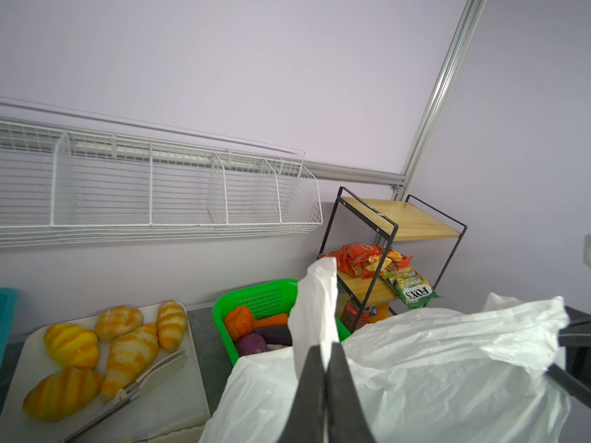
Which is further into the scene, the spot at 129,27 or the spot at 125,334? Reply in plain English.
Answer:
In terms of distance to the camera, between the spot at 129,27 and the spot at 125,334 the larger belongs to the spot at 125,334.
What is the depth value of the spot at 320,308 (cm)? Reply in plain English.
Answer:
From the lens, the spot at 320,308 is about 9.9 cm away.
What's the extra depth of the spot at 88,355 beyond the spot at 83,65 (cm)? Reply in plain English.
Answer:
Along the optical axis, the spot at 88,355 lies beyond the spot at 83,65 by 8.7 cm.
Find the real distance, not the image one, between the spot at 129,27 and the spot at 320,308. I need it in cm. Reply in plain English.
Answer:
The vector from the spot at 129,27 to the spot at 320,308 has a length of 52.7 cm.
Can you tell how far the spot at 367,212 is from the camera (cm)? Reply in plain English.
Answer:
The spot at 367,212 appears at a camera distance of 56.9 cm.
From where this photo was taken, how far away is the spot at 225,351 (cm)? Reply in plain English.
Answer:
The spot at 225,351 has a depth from the camera of 59.8 cm.
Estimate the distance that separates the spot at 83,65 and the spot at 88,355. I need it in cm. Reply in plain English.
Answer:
Measured point to point, the spot at 83,65 and the spot at 88,355 are 47.0 cm apart.
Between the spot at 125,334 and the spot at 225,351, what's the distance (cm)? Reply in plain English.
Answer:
Measured in 3D, the distance from the spot at 125,334 to the spot at 225,351 is 20.3 cm.
